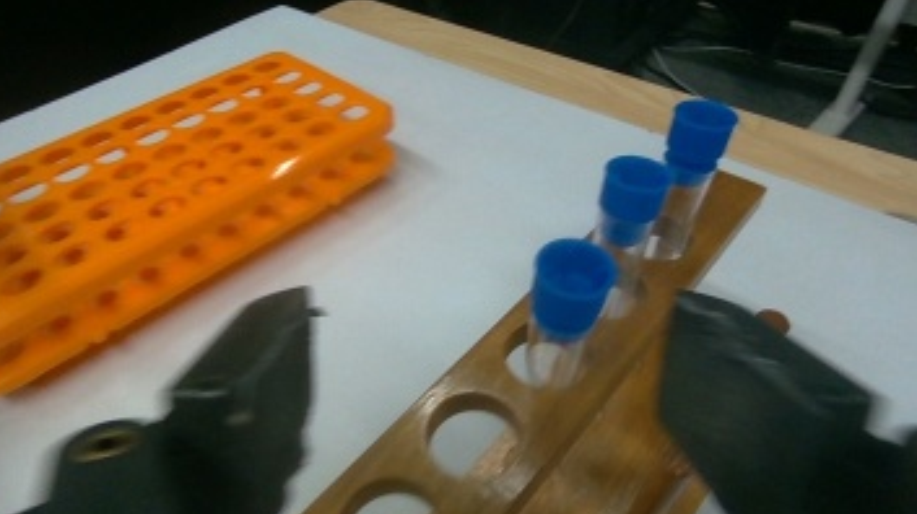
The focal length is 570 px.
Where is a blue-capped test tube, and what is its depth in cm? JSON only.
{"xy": [575, 266], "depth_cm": 11.6}
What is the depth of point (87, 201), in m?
0.275
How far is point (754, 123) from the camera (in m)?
0.405
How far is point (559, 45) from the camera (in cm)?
150.4
